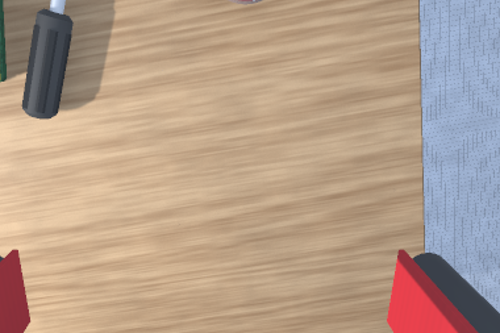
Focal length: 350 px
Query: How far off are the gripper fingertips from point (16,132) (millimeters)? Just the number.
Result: 201
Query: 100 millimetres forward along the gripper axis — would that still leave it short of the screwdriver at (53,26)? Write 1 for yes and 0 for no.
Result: 1
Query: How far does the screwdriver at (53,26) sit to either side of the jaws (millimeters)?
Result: left by 92
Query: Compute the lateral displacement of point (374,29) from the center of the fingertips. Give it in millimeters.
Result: right by 102
